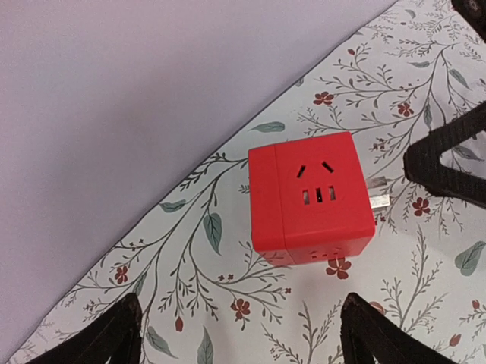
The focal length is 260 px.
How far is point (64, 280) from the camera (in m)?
0.198
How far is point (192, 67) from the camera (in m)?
0.167
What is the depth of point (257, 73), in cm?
21.1
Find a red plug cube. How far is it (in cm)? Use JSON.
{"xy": [313, 212], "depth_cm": 11.6}
